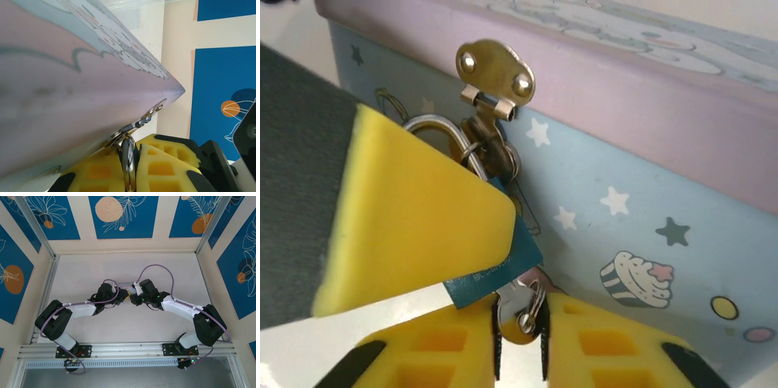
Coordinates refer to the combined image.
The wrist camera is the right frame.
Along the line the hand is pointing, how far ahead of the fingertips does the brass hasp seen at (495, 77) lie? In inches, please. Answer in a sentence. Only counting the approach direction, the brass hasp seen at (495, 77) is forward of the fingertip plane by 0.3in.
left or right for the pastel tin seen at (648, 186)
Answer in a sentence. Horizontally, the pastel tin seen at (648, 186) is offset from the gripper to the right.
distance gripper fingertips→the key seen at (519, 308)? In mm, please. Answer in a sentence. The key seen at (519, 308) is located 18mm from the end effector's fingertips.
